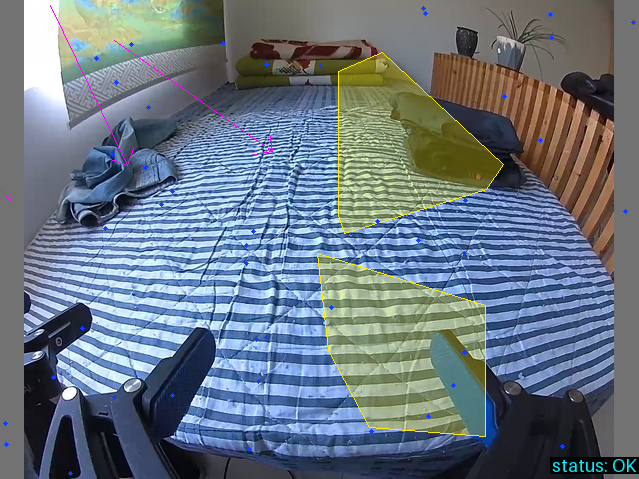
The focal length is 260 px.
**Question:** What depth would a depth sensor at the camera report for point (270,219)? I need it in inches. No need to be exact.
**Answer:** 15

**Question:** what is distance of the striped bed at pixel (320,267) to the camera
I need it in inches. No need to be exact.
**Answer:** 12

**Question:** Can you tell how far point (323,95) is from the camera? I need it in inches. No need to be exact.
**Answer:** 41

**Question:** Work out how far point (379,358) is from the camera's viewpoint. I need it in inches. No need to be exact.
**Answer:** 9

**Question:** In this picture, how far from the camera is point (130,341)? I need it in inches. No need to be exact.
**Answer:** 9

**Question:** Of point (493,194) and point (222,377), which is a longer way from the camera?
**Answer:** point (493,194)

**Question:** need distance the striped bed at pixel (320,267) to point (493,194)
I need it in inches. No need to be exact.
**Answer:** 15

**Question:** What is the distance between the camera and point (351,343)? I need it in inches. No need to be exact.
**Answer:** 9

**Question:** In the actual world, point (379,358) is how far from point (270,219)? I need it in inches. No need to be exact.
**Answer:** 10

